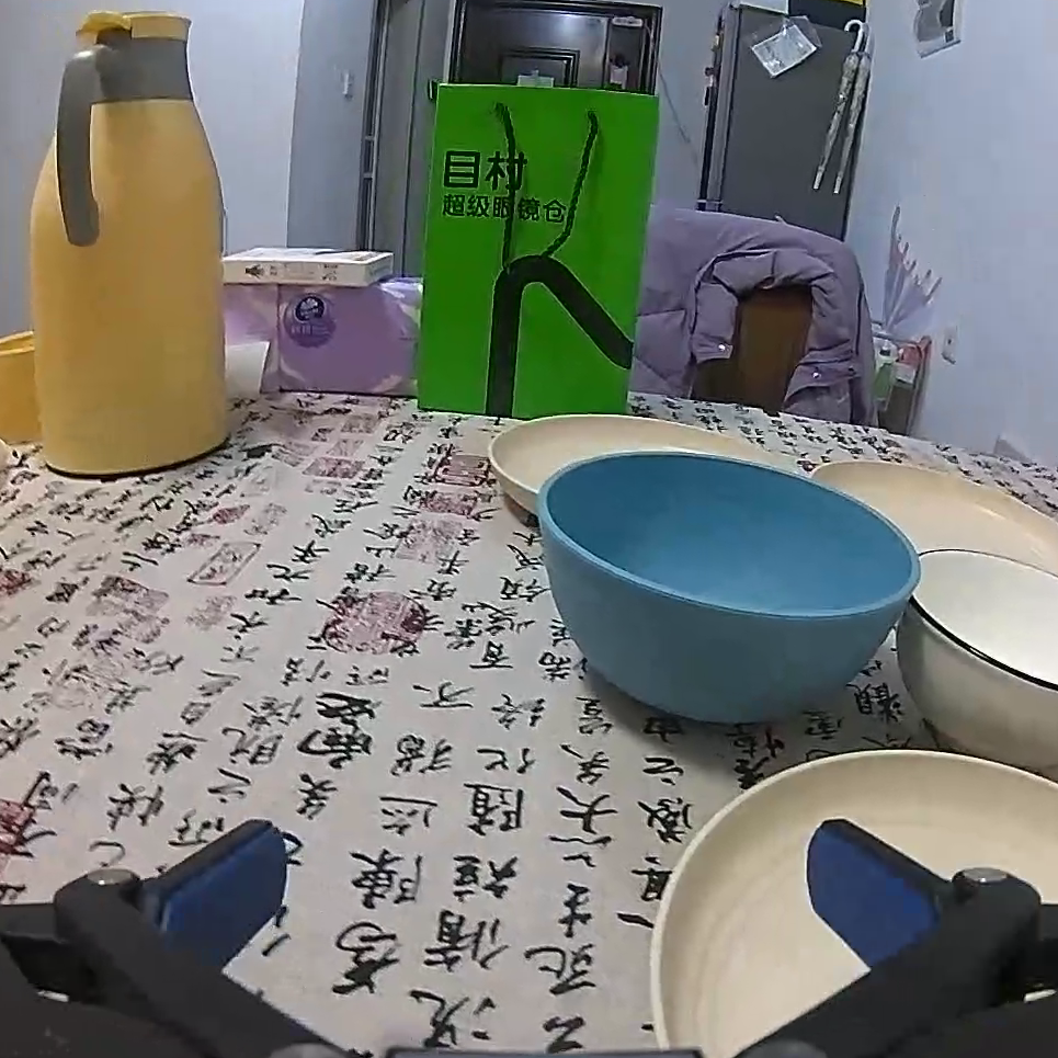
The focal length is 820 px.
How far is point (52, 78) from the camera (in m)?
2.150
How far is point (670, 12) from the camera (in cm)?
369.2
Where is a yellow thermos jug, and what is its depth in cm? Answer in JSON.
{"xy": [128, 200], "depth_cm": 39.9}
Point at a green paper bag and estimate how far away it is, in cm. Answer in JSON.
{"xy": [537, 219], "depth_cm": 56.7}
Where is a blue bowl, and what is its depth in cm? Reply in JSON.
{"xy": [774, 566], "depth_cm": 35.5}
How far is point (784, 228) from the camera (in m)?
1.181
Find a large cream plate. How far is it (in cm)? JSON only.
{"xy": [744, 957], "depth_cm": 21.2}
